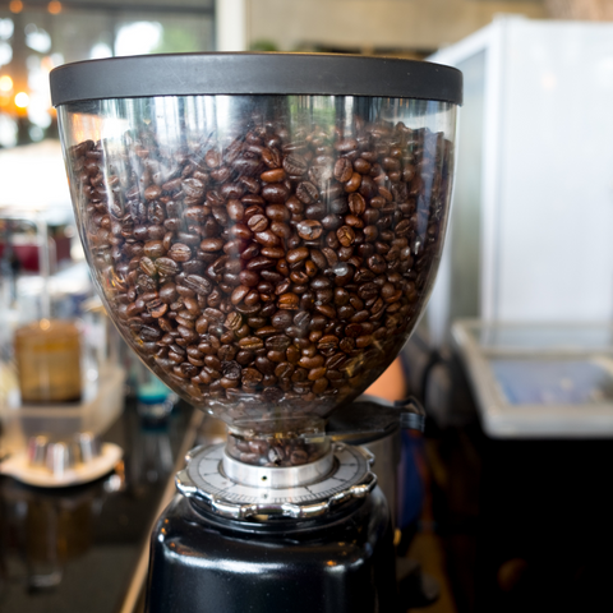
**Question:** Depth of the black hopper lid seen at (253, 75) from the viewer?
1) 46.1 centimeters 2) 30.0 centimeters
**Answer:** 1)

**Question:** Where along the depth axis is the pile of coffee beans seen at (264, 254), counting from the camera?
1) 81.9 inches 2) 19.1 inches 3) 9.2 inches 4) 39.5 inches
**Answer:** 2)

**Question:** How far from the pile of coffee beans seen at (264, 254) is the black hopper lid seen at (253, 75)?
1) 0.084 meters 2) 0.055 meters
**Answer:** 1)

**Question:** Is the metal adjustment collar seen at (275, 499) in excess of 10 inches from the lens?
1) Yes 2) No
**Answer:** 1)

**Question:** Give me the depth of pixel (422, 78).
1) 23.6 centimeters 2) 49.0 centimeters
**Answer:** 2)

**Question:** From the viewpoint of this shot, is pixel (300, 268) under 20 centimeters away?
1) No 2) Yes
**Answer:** 1)

